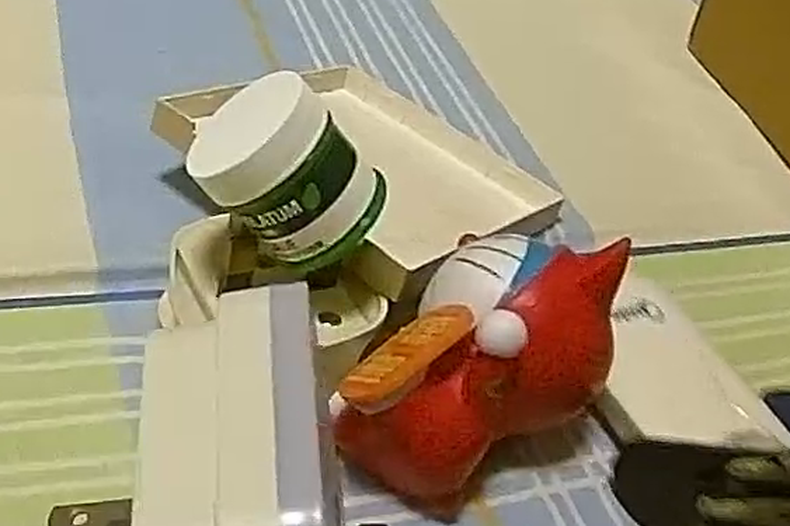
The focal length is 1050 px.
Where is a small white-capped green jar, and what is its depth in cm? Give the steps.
Position in the image: (274, 157)
Opposite edges: (224, 102), (354, 250)
Apparent size = √((354 − 224)² + (250 − 102)²) = 197 px
Actual size ≈ 4.3 cm
Depth = focal length × actual size / apparent size = 1050 × 4.3 / 197 = 22.9 cm
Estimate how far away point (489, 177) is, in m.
0.31
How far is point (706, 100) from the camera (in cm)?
38.1
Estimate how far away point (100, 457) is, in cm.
22.0
